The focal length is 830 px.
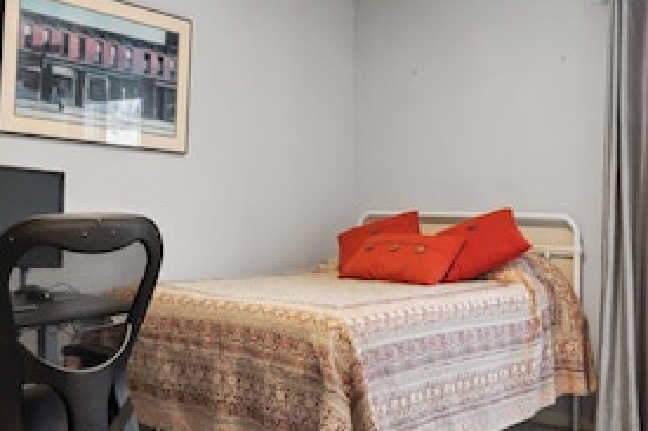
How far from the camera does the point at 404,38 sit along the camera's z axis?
474cm

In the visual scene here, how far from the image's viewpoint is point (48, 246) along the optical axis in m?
1.83

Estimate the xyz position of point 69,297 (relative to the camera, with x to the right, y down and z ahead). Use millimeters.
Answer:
(-679, 220, 2221)

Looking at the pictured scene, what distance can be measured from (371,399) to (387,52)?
8.90 feet

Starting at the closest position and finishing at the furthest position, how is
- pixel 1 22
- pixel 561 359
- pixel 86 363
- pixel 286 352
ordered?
pixel 86 363 → pixel 286 352 → pixel 1 22 → pixel 561 359

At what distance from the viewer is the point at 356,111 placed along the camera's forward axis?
16.3 feet

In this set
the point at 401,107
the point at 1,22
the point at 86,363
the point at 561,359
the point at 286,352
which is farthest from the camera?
the point at 401,107

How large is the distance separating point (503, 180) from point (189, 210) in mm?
1645

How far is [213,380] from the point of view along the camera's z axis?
285 cm

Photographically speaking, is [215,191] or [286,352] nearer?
[286,352]

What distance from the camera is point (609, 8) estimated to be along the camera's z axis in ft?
13.2

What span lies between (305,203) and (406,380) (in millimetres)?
1986

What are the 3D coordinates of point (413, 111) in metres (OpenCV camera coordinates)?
(0.51, -0.59, 4.70)

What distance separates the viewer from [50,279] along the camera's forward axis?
2.18m

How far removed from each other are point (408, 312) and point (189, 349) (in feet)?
2.58

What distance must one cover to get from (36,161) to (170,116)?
72cm

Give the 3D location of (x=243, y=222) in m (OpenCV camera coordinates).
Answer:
(-0.41, 0.04, 4.26)

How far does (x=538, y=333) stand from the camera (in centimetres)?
367

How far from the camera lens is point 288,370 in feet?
8.62

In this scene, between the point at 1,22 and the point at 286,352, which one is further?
the point at 1,22

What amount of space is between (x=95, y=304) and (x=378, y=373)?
0.94 metres

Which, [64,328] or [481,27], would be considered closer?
[64,328]

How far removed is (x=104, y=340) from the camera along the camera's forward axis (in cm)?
217
